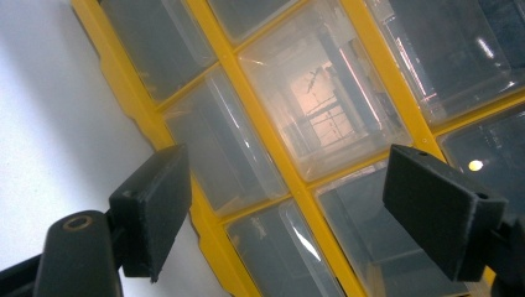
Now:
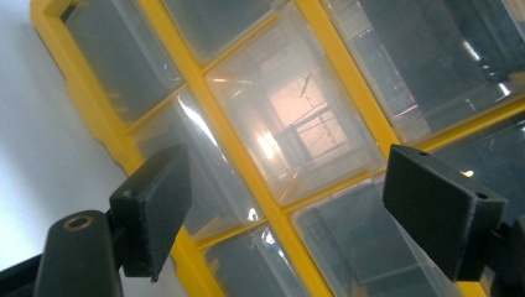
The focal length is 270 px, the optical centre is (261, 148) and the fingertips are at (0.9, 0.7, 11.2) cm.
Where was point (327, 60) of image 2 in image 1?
[356, 42]
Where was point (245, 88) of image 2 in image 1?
[271, 71]
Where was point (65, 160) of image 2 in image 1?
[100, 132]
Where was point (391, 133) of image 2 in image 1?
[420, 114]
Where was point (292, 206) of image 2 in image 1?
[316, 182]
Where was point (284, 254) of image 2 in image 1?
[307, 230]
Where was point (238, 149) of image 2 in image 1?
[267, 128]
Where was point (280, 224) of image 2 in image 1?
[304, 200]
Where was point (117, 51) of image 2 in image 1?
[150, 30]
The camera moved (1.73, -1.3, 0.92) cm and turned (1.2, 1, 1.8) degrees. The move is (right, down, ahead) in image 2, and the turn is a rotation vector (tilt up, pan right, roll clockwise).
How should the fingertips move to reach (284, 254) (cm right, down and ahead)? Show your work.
Same point in image 1: (307, 230)
Lens distortion: small
With the camera's turn undone = (307, 230) rotated by (-1.2, -1, -1.8) degrees = (305, 235)
Disparity in x = 305 − 284 = 21 px
Pixels from centre = 305 − 261 = 44 px
Depth = (focal length × move right − pixels from centre × move ahead) / disparity = (270 × 1.73 − 44 × 0.92) / 21 = (467.1 − 40.48) / 21 = 426.62 / 21 = 20.3 cm
Right of the camera = (x − centre x) × depth / focal length = (284 − 261) × 20.3 / 270 = 1.7 cm
Down from the camera = (y − centre y) × depth / focal length = (254 − 148) × 20.3 / 270 = 8.0 cm
Offset = (right, down, depth) − fingertips = (1.7, 8.0, 20.3) − (0.9, 0.7, 11.2) = (0.8, 7.3, 9.1) cm
Between the fingers? no
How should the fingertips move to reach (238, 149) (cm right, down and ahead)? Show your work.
Same point in image 1: (267, 128)
Lens distortion: small
With the camera's turn undone = (267, 128) rotated by (-1.2, -1, -1.8) degrees = (262, 134)
Disparity in x = 262 − 238 = 24 px
Pixels from centre = 262 − 261 = 1 px
Depth = (focal length × move right − pixels from centre × move ahead) / disparity = (270 × 1.73 − 1 × 0.92) / 24 = (467.1 − 0.92) / 24 = 466.18 / 24 = 19.4 cm
Right of the camera = (x − centre x) × depth / focal length = (238 − 261) × 19.4 / 270 = -1.7 cm
Down from the camera = (y − centre y) × depth / focal length = (149 − 148) × 19.4 / 270 = 0.1 cm
Offset = (right, down, depth) − fingertips = (-1.7, 0.1, 19.4) − (0.9, 0.7, 11.2) = (-2.6, -0.6, 8.2) cm
Between the fingers? no
